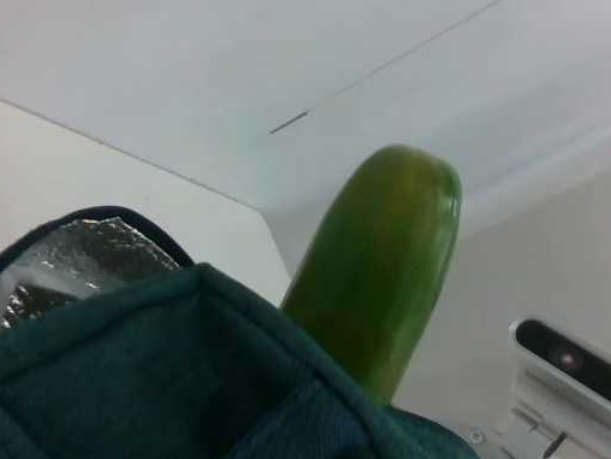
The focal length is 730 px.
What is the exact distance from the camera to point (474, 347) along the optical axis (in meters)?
1.56

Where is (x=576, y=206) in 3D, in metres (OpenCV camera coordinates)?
(0.553, -0.046, 1.542)

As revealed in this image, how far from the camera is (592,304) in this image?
1530mm

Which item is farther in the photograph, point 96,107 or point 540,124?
point 540,124

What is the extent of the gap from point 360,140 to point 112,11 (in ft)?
1.39

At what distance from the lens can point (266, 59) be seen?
60.4 centimetres

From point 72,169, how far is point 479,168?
726mm

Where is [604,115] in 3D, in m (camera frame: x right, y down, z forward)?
(0.443, -0.169, 1.132)

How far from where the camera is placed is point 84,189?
0.57m

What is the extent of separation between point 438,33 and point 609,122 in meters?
0.61

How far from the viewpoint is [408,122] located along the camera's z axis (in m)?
0.85

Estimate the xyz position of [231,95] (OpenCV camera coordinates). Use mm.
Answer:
(-64, -116, 639)

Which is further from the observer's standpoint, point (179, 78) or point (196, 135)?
point (196, 135)

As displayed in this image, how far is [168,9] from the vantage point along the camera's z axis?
495mm

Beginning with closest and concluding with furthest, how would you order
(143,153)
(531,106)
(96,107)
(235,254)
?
(96,107) < (143,153) < (235,254) < (531,106)

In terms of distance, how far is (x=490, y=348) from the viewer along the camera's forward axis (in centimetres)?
155.9

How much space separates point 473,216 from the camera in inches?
56.88

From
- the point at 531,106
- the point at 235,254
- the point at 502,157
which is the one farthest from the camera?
the point at 502,157

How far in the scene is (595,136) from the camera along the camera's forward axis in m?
1.23

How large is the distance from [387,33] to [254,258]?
1.103ft

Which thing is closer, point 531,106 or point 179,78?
point 179,78

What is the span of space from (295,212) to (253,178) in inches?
7.32

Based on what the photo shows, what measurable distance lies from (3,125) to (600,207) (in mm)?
1306
